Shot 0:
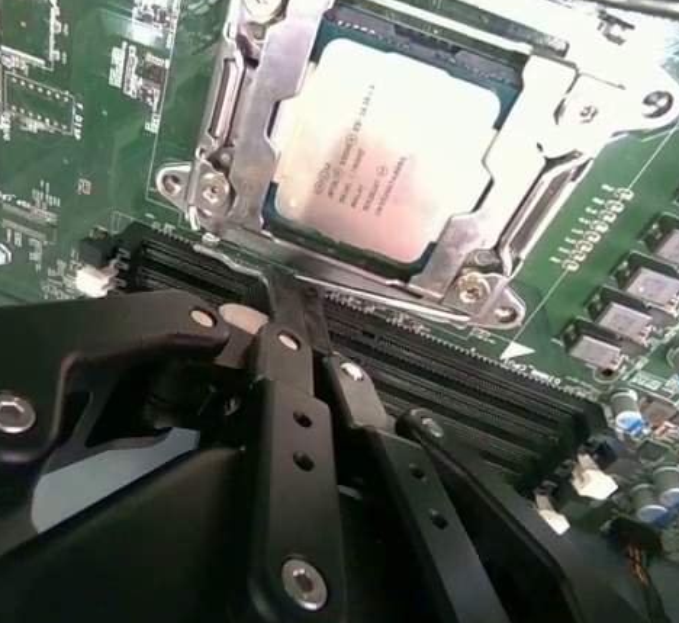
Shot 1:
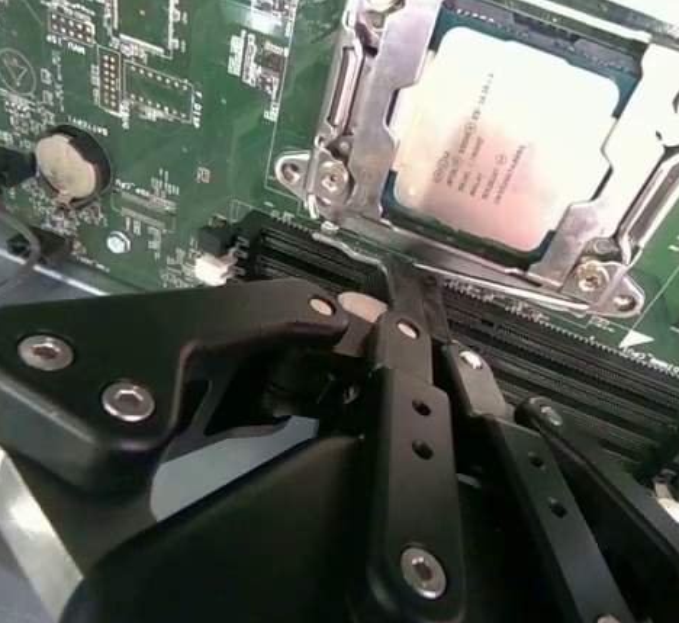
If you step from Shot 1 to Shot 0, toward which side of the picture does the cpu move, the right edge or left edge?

left edge

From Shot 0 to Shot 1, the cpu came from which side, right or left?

left

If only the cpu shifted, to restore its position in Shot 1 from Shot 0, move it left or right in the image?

right

